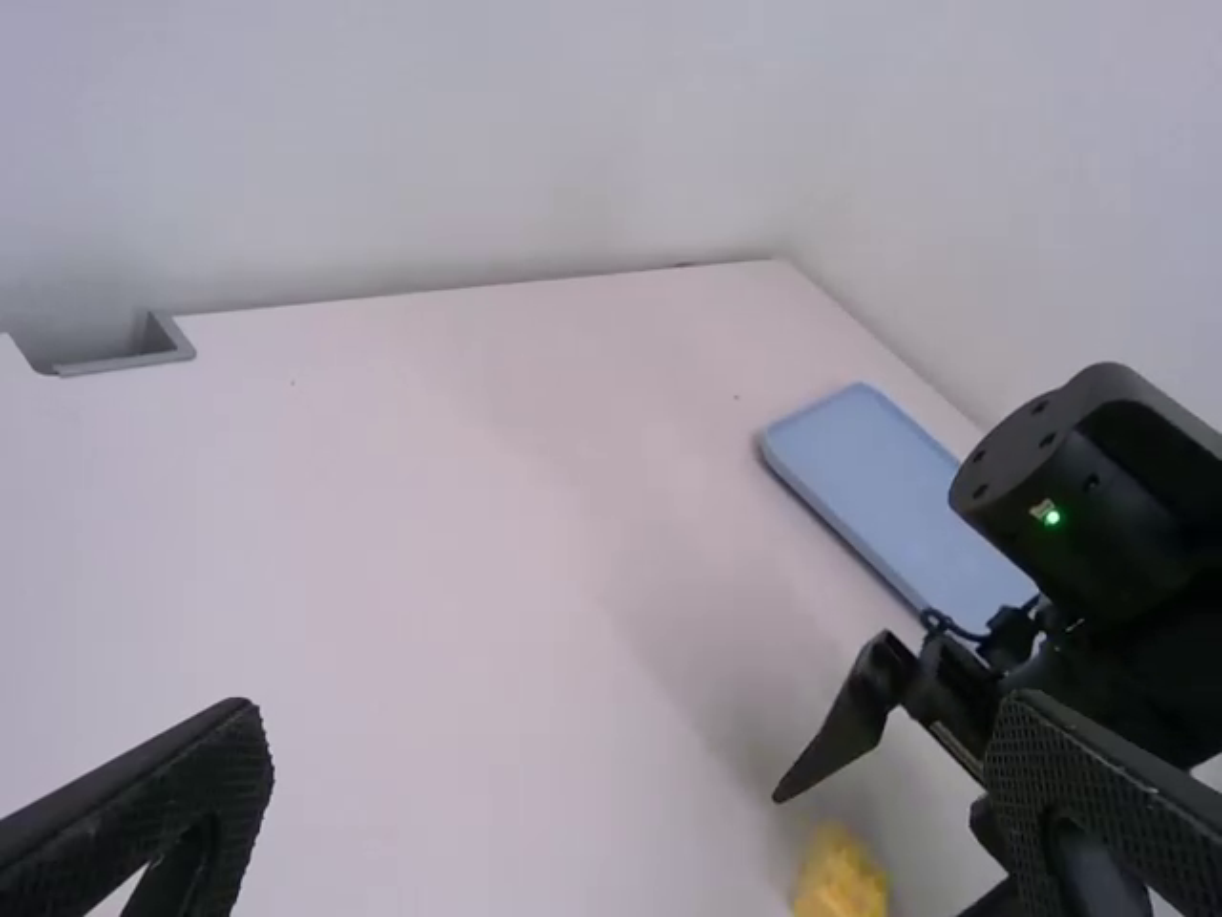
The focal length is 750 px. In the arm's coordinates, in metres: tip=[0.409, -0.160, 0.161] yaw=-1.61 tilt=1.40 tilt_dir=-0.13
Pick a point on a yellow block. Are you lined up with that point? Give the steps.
Yellow block: pixel (841, 875)
Going straight down, the gripper lands: below the picture
Offset right in the picture ≈ 0.192 m
Offset up in the picture ≈ 0.091 m
Picture right, in the arm's axes = (cos(yaw), sin(yaw)) = (cos(-1.61), sin(-1.61)) = (-0.039, -0.999)
Picture up, in the arm's axes = (-sin(yaw), cos(yaw)) = (0.999, -0.039)
Move = offset right × picture right + offset up × picture up = 0.192 × (-0.039, -0.999) + 0.091 × (0.999, -0.039) = (0.083, -0.195) m
Target = tip + move = (0.409, -0.160) + (0.083, -0.195) = (0.492, -0.355) m
Length of the move = √(0.083² + (-0.195)²) = 0.212 m
Lined up (within 0.02 m)? 0.212 ≥ 0.02, so no
